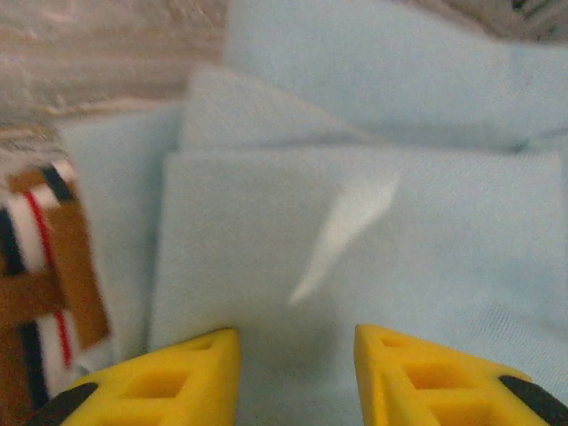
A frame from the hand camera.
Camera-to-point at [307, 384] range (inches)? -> about 4.2 inches
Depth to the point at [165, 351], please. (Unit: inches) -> about 3.0 inches
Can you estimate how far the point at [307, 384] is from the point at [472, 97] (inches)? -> about 5.2 inches
